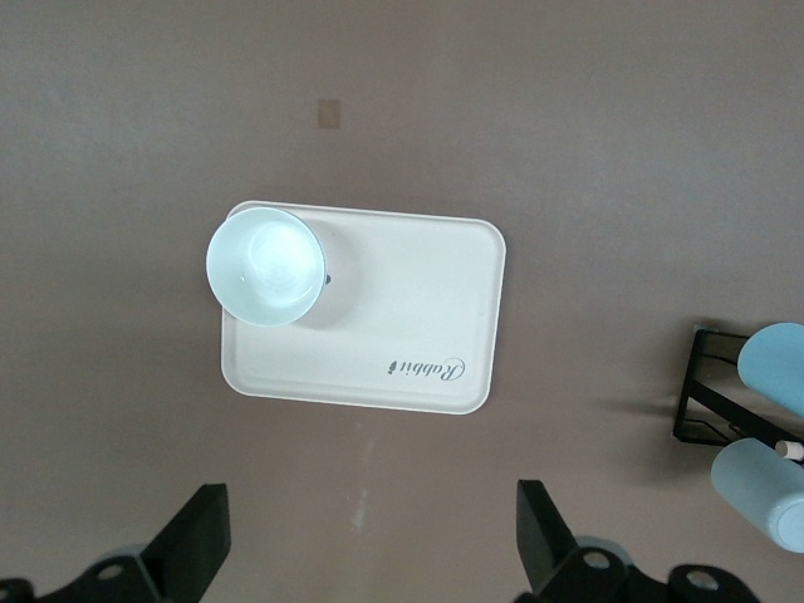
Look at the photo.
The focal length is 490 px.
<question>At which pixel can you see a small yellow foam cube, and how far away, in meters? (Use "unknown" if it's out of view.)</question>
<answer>unknown</answer>
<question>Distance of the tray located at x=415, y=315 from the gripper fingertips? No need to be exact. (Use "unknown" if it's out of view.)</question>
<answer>Around 0.39 m, I'd say.</answer>
